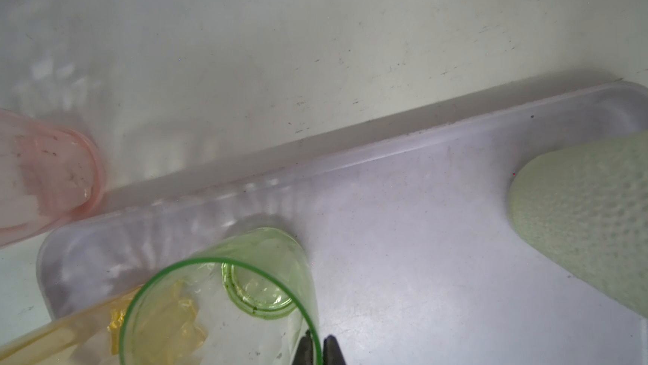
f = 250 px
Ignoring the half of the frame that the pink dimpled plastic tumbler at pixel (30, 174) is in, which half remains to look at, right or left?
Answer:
Right.
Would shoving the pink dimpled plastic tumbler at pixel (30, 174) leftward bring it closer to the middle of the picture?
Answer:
No.
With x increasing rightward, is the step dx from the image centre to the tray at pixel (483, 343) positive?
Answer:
Yes.
